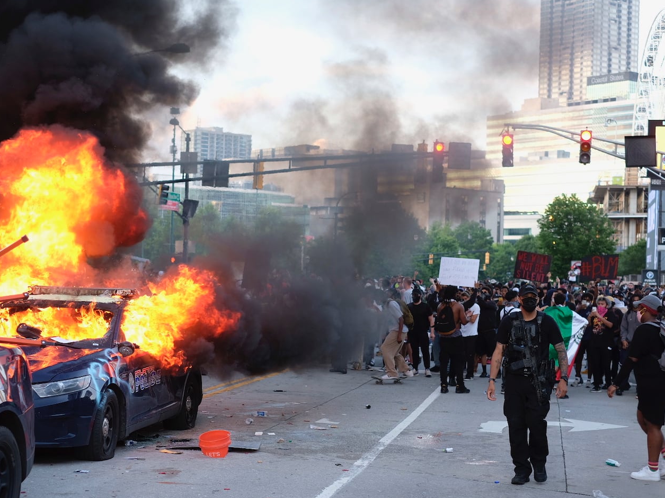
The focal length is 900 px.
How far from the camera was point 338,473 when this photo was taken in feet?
26.8

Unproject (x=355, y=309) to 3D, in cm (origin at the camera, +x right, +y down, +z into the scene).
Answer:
(38, 103, 1527)

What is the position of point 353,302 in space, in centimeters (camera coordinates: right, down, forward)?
(35, 90, 1519)

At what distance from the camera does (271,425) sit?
36.0ft

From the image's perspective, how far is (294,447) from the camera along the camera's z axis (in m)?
9.47

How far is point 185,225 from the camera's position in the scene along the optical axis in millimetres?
29699

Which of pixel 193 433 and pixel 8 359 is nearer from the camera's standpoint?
pixel 8 359

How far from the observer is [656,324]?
8710mm

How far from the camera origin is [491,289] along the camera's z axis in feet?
98.8

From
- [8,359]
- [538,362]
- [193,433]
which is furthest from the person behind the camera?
[193,433]

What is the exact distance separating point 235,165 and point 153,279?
1566 centimetres

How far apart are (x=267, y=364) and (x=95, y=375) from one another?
4379 mm

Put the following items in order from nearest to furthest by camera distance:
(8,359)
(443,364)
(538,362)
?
1. (8,359)
2. (538,362)
3. (443,364)

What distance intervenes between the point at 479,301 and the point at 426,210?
2.57 meters

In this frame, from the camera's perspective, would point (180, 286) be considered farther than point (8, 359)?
Yes

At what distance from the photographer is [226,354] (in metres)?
11.1

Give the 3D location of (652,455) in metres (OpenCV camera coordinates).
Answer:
(2.97, 1.92, 8.42)

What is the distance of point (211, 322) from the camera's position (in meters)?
10.5

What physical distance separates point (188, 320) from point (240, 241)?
4.37m

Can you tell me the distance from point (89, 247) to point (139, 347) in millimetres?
3448

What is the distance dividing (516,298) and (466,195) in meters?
4.31

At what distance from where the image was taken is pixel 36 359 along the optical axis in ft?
26.6

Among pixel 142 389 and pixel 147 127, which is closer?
pixel 142 389
